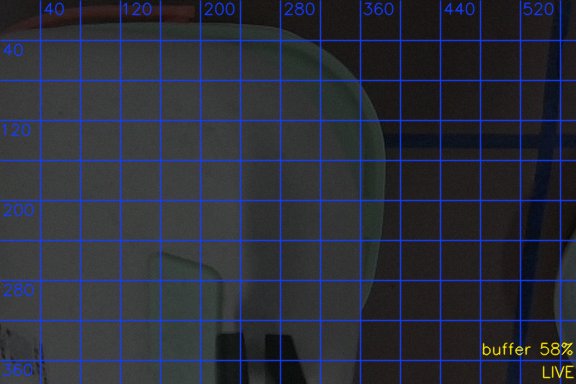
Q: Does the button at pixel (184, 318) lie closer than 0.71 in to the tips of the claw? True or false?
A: False
